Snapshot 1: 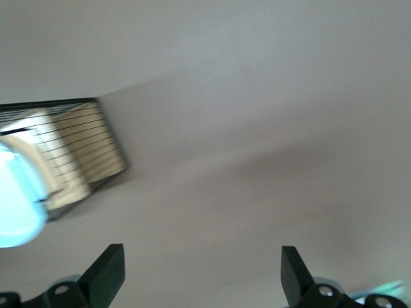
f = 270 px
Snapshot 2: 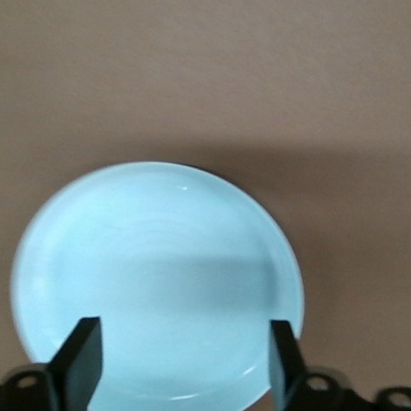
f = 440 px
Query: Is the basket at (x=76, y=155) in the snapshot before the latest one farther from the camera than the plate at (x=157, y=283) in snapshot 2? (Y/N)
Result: Y
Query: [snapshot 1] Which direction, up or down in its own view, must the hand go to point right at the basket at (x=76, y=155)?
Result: Up
